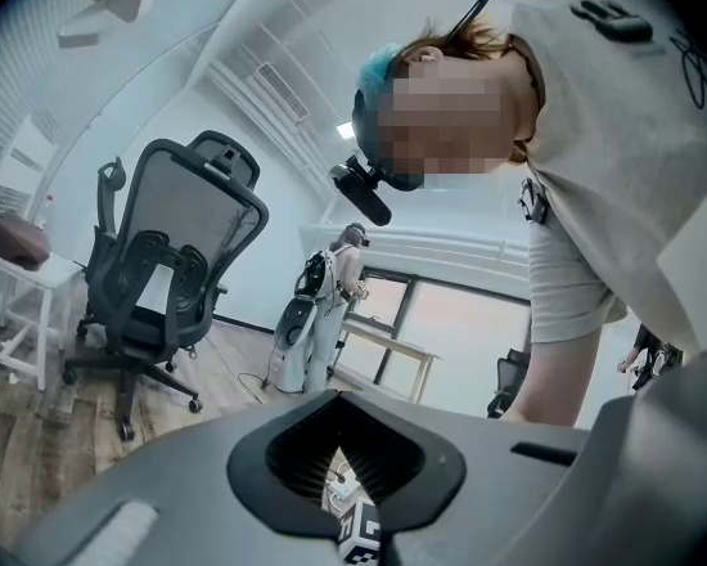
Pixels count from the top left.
Operator: Hey, which is nearer the camera, the spot at (x=458, y=247) or the spot at (x=271, y=246)?
Robot: spot at (x=458, y=247)
Operator: What's the depth to the spot at (x=451, y=386) (meters)?
Robot: 2.00
Operator: In this picture, how far from the camera is the spot at (x=174, y=284) (meters)?
Robot: 0.50
Operator: How far are the spot at (x=406, y=313) and the spot at (x=286, y=251) from each other (meters)?
Robot: 2.11
Operator: Relative to the camera, is the spot at (x=286, y=251) nearer than the spot at (x=469, y=355)? Reply YES or NO.
Robot: NO
Operator: Compute the depth of the spot at (x=406, y=313) in camera coordinates. Answer in meters.
Robot: 2.65
Operator: Please determine how far apart the spot at (x=174, y=284) and the spot at (x=271, y=246) are. Answer in meters.
Robot: 2.50
